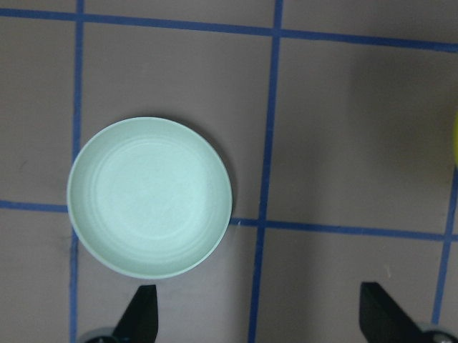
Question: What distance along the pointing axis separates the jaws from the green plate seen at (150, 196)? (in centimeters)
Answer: 30.5

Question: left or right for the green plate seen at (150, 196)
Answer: left

